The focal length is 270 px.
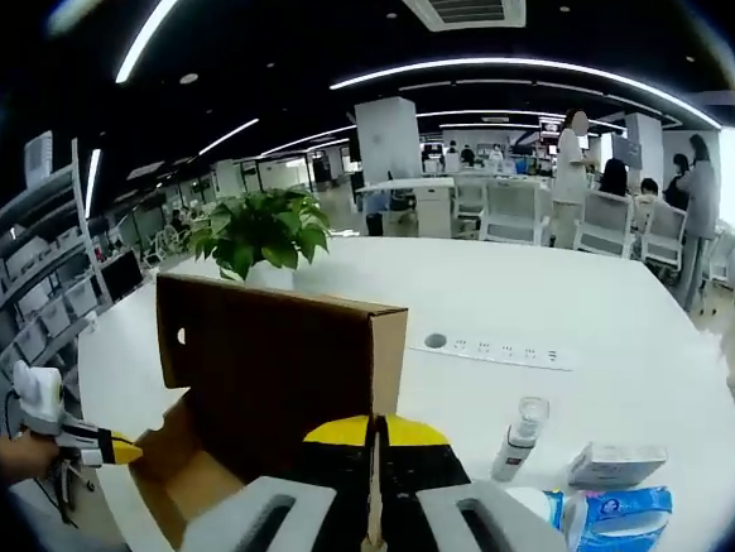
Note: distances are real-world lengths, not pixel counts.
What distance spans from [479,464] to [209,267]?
133.0cm

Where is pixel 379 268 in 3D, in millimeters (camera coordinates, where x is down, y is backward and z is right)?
(-22, -801, 36)

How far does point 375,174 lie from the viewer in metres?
5.170

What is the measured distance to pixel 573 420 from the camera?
236 mm

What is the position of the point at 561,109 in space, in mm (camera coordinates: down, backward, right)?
(-3816, -3877, 4215)

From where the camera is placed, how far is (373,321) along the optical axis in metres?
0.098

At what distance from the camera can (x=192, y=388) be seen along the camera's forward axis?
10.79 inches

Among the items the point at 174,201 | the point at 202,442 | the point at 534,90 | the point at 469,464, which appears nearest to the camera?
the point at 469,464

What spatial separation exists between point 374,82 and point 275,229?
492.4 centimetres

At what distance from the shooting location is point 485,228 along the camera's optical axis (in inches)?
77.51

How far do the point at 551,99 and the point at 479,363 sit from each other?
21.471ft

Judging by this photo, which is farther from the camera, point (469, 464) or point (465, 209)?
point (465, 209)

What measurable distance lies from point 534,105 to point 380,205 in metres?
4.381

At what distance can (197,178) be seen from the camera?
509.5 cm

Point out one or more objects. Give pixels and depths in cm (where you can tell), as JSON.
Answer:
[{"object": "blue packet", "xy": [621, 517]}, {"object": "lid", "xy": [274, 359], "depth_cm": 19.2}, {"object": "white carton", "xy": [615, 462]}, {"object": "power strip", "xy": [495, 350], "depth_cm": 40.2}, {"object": "small bottle", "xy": [520, 435], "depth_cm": 17.1}]

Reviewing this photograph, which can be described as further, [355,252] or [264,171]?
[264,171]

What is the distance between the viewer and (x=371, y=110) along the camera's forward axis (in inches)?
187.55

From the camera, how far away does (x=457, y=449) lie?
0.256m
